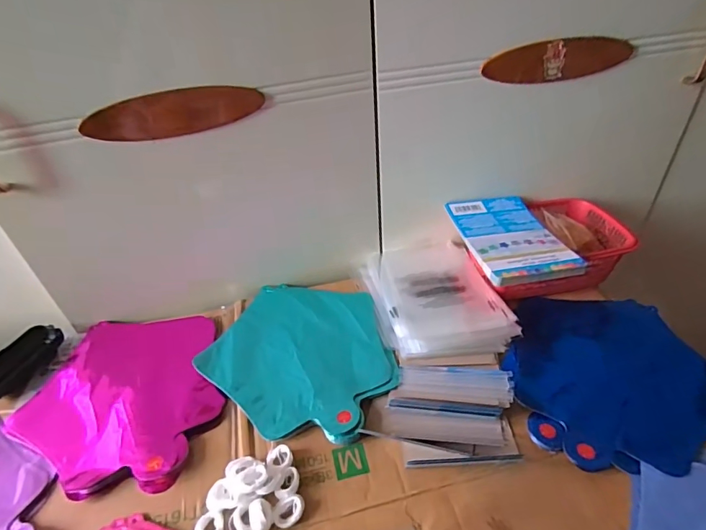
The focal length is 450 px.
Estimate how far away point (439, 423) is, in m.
0.457
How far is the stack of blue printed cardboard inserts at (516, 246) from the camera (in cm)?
59.0
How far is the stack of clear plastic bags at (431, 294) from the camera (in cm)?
61.5
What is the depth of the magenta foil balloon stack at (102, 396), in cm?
53.5
